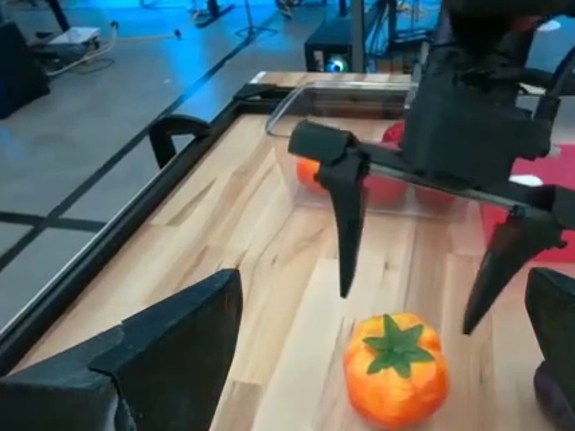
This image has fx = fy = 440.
How much farther away does pixel x=370, y=407 sit than pixel x=503, y=269, in centimeters?
Answer:
4.9
How much farther away does pixel x=140, y=148 sit than pixel x=229, y=192, in centimeters?
Answer:
200.5
How much farther away does pixel x=46, y=210 sit than pixel x=528, y=340, in centimeters?
Answer:
185.2
how far is pixel x=46, y=210 from pixel x=503, y=269 in real life
I need it in centimeters.
Answer:
231.9
Estimate the camera's range to pixel x=173, y=204. I need it in centimeters.
Answer:
57.5
Quick check: how far is pixel x=370, y=407 from pixel x=528, y=340, in centimeters?
Answer:
15.9
